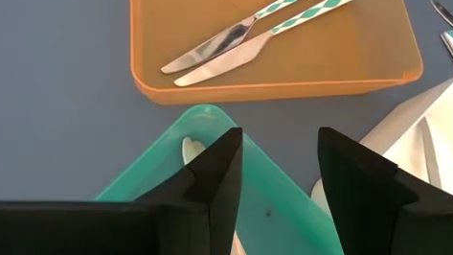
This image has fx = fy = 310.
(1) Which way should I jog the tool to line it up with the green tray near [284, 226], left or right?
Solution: Right
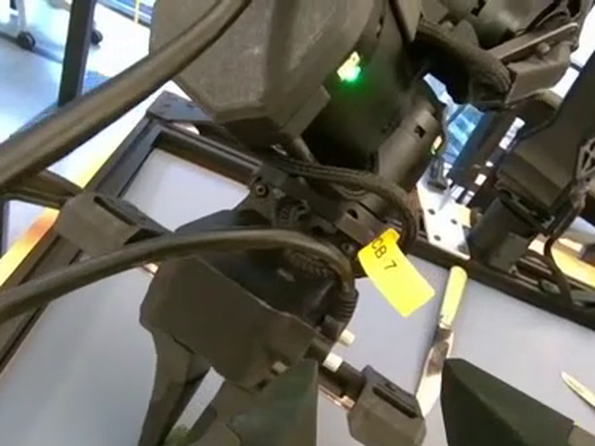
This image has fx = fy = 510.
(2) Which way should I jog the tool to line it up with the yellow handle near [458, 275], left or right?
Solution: Right
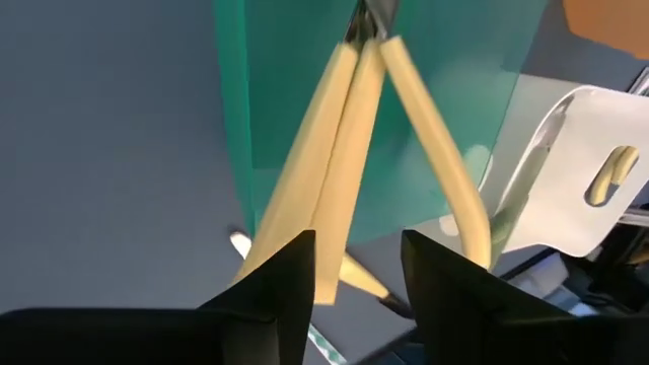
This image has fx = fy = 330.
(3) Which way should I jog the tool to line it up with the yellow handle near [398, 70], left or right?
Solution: Right
